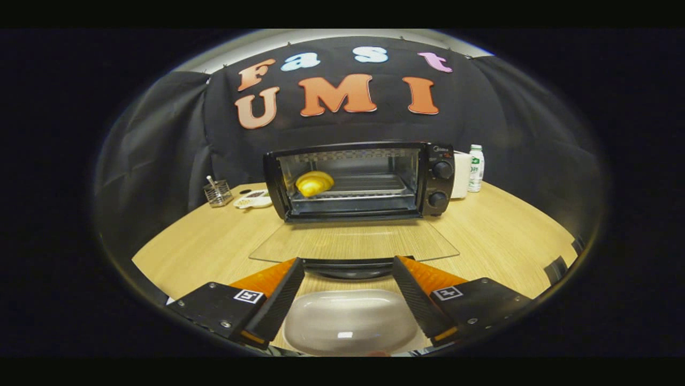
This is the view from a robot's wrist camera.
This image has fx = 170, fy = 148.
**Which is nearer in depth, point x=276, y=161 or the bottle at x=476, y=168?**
point x=276, y=161

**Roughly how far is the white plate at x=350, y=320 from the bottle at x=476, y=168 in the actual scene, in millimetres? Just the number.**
551

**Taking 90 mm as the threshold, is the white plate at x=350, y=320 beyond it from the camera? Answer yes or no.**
Yes

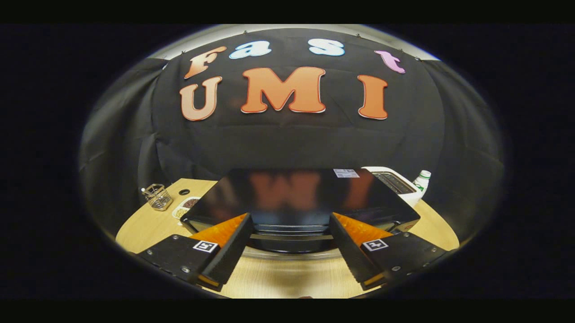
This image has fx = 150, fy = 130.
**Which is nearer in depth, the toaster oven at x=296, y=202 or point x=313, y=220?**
point x=313, y=220

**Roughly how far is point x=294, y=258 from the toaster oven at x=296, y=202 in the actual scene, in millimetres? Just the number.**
166

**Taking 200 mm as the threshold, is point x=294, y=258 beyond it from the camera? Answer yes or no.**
Yes

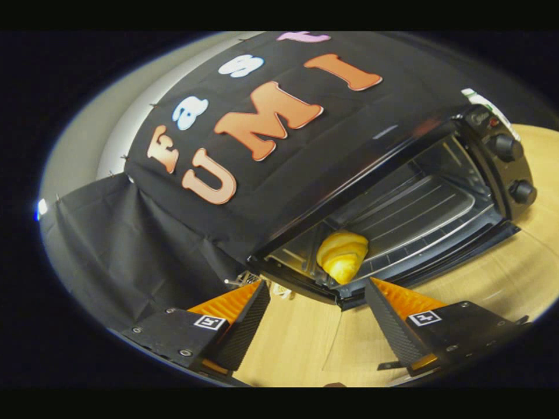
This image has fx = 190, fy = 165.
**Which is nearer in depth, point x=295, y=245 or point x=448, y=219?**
point x=448, y=219

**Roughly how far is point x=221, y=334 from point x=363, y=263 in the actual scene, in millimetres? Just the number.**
230

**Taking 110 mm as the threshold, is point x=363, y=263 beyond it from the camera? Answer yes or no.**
Yes

